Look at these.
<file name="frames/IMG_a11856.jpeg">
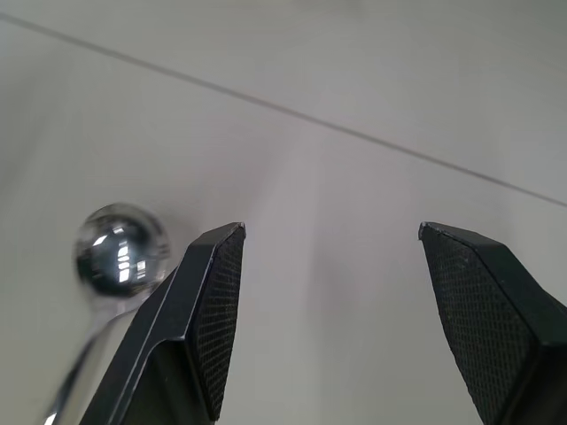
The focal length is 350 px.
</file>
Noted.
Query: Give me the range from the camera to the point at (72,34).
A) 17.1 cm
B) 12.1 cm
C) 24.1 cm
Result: C
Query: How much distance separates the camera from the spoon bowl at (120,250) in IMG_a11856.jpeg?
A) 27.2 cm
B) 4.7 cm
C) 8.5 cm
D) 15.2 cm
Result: D
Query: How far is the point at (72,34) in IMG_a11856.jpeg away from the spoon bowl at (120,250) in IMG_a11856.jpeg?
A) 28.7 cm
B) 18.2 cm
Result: B
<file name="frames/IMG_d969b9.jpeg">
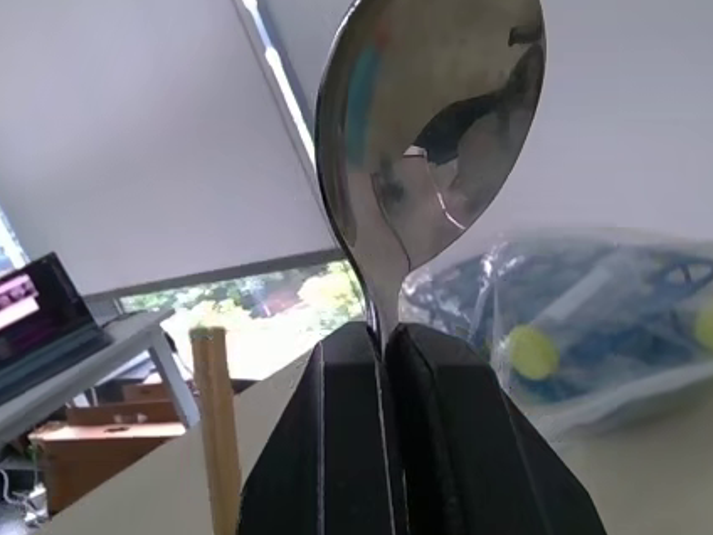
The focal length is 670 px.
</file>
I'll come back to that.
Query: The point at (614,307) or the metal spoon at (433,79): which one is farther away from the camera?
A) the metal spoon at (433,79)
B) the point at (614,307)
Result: B
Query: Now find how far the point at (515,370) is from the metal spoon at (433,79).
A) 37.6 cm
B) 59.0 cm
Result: A
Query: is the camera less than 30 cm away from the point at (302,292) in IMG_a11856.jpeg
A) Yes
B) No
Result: A
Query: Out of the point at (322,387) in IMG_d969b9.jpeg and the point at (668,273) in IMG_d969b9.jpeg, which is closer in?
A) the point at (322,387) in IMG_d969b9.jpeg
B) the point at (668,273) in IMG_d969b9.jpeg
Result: A
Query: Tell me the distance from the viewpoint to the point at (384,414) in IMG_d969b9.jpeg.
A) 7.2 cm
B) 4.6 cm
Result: A
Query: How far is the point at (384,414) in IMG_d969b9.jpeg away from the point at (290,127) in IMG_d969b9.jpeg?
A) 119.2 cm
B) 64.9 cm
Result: A
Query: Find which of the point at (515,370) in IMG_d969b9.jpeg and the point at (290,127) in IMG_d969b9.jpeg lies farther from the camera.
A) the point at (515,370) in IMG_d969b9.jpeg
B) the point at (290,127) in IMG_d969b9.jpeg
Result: B
